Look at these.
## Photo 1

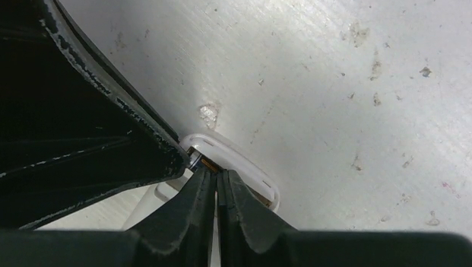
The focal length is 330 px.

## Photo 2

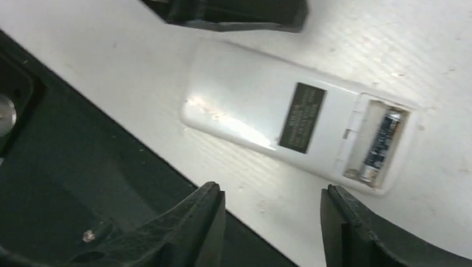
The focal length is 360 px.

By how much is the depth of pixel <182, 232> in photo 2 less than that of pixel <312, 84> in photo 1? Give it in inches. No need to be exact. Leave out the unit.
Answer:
2
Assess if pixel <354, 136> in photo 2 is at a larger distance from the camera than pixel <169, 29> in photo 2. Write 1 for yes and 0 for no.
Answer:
0
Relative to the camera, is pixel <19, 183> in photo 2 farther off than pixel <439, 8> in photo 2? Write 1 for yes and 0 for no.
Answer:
1
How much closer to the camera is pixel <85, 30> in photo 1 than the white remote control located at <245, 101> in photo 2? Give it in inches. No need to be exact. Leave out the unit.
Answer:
2
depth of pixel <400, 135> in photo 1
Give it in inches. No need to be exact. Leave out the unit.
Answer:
6
